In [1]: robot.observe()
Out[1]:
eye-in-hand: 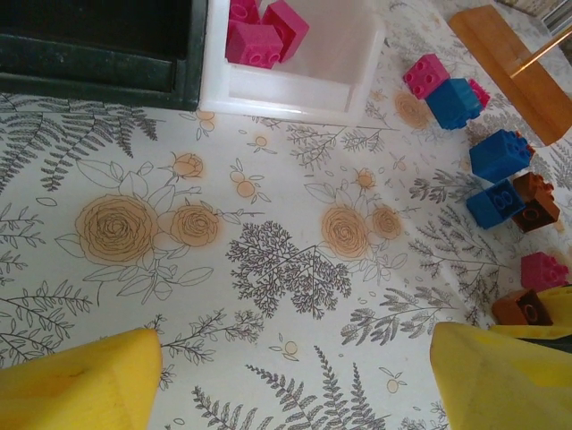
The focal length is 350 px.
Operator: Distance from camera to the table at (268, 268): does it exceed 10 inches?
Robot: no
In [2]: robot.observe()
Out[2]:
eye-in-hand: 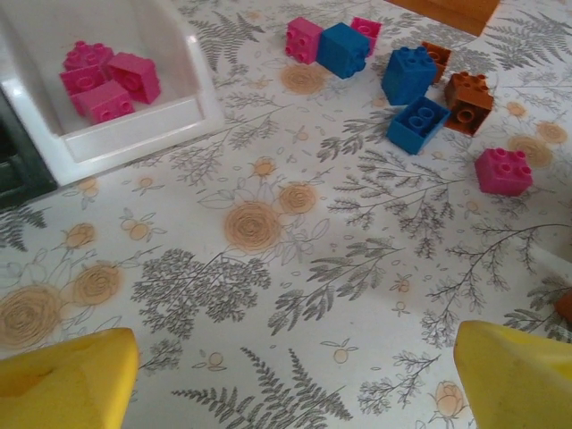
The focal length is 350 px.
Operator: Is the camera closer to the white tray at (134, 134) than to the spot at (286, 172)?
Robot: yes
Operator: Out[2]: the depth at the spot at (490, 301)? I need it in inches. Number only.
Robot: 9.1
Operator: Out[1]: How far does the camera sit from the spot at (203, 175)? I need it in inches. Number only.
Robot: 8.7
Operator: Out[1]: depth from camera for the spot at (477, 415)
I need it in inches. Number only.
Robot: 2.9
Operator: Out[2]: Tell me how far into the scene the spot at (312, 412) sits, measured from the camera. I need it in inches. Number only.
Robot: 7.5
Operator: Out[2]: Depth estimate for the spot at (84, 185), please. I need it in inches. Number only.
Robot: 10.1
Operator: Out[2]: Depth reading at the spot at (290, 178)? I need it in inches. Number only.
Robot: 10.8
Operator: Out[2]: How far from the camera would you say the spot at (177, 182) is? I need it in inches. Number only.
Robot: 10.4
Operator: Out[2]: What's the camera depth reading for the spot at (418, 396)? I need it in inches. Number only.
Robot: 7.8
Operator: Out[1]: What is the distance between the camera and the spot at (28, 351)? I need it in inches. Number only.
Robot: 5.9
